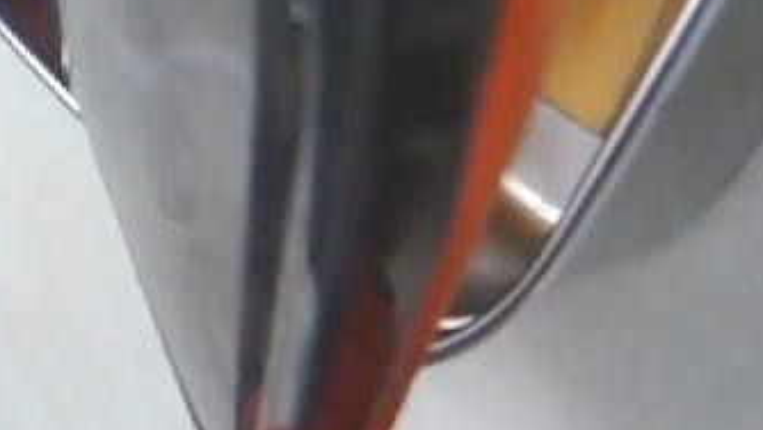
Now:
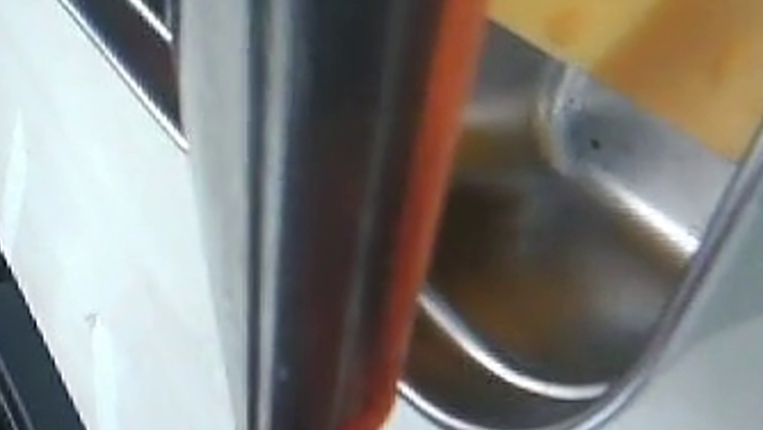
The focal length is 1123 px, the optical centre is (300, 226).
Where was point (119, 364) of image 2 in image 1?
out of view
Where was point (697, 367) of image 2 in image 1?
[539, 331]
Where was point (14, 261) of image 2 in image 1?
out of view
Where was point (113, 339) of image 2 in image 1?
out of view
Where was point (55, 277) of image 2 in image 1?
out of view
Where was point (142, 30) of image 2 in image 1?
out of view
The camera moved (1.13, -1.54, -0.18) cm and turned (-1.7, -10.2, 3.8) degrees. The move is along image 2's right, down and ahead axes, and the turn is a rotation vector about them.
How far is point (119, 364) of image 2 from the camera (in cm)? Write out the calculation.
In image 1: out of view, so can't triangulate
Depth by eye ≈ 41.6 cm
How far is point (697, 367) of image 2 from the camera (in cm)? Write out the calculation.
In image 1: (539, 331)
Lens distortion: small
Without the rotation = (539, 331) rotated by (1.7, 10.2, -3.8) degrees = (764, 279)
Shift in y = 279 - 367 = -88 px
Pixels from centre = 279 - 226 = 53 px
Depth = (focal length × move down - pixels from centre × move ahead) / shift = (1123 × (-1.54) - 53 × (-0.18)) / (-88) = (-1729.42 - (-9.54)) / (-88) = -1719.88 / (-88) = 19.5 cm
